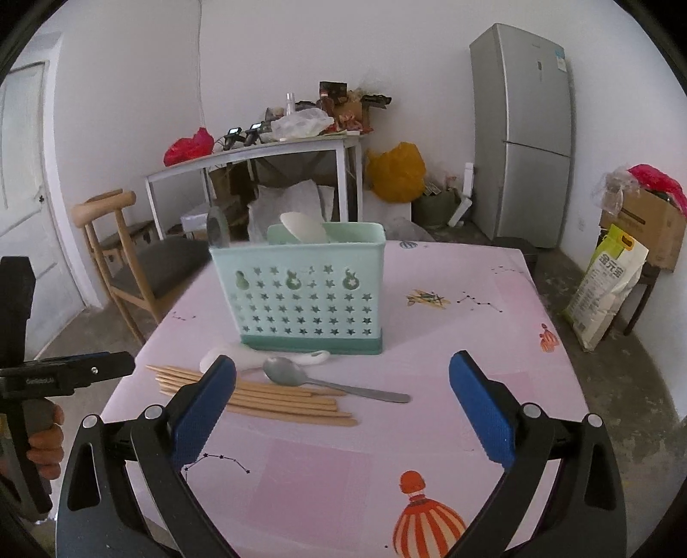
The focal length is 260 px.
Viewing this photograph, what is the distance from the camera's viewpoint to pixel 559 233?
57.19 inches

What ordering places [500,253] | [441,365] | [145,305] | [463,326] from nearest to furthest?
[441,365]
[463,326]
[500,253]
[145,305]

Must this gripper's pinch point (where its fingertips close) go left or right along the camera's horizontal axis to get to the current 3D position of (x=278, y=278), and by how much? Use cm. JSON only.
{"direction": "left", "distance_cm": 6.5}

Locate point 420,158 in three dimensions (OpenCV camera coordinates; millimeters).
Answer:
(583, -912, 1709)

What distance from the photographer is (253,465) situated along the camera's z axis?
0.631ft

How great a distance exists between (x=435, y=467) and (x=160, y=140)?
97.61 inches

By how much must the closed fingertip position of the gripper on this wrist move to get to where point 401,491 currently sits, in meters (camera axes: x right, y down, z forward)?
(0.050, 0.136, 0.037)

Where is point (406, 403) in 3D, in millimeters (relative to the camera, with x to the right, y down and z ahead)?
(68, 122, 246)

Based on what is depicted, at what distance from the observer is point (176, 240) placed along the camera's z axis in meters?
0.90

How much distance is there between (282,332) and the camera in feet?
1.01

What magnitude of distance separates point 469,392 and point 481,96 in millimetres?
2169

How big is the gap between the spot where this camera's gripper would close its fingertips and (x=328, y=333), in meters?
0.18

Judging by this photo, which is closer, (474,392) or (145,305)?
(474,392)

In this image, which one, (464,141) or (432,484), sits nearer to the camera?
(432,484)

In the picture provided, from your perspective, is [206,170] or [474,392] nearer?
[474,392]

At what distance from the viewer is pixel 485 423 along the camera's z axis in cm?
7.0

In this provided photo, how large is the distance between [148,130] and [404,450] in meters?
2.40

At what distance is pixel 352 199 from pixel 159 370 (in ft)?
5.36

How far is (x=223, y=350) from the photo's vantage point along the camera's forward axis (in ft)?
1.05

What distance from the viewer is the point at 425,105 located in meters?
1.65

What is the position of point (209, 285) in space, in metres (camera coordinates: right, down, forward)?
(-0.252, 0.003, 0.469)

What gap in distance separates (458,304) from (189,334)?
0.41 m

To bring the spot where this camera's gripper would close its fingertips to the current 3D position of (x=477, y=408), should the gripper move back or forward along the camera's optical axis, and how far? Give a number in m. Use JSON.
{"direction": "back", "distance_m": 0.053}

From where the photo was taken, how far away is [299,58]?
5.169 ft

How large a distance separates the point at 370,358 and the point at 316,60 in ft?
7.55

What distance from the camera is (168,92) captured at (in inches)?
57.36

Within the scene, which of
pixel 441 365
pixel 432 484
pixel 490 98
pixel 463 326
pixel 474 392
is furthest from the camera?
pixel 490 98
